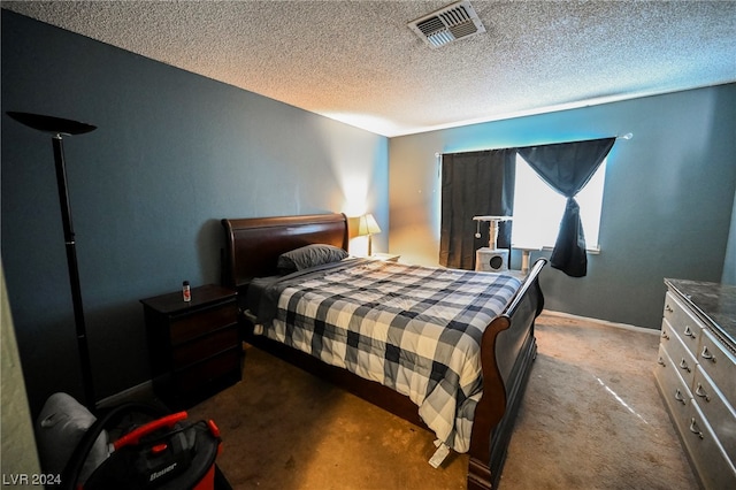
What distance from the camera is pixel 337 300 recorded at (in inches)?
81.7

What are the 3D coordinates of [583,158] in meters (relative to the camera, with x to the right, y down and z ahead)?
(2.42, -0.98, 3.25)

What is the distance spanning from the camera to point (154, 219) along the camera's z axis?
2.21 m

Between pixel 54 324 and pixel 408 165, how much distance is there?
13.8 feet

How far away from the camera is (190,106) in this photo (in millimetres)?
2373

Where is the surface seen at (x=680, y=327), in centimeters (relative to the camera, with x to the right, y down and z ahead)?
(201, 53, 187)

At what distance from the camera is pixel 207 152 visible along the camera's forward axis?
8.21 ft

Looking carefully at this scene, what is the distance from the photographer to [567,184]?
11.1 feet

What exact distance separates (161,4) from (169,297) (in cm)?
181

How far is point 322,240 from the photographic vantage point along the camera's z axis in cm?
350

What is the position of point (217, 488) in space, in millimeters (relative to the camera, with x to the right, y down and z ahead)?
(-585, 948, 1129)

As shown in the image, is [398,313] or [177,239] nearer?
[398,313]

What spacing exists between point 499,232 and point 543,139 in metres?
1.23

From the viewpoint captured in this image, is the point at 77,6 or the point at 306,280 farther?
the point at 306,280

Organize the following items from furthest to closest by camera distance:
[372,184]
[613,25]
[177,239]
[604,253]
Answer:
1. [372,184]
2. [604,253]
3. [177,239]
4. [613,25]

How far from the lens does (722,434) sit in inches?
50.3

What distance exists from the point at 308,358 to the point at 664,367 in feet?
8.44

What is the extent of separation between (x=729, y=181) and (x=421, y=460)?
12.1 ft

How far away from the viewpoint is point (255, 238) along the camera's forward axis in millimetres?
2785

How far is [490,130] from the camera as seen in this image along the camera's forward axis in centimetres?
386

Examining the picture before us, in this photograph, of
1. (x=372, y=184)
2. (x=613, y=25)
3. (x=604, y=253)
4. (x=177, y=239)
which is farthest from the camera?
(x=372, y=184)

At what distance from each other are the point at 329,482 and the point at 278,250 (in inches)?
80.6

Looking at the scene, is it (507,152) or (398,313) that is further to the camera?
(507,152)
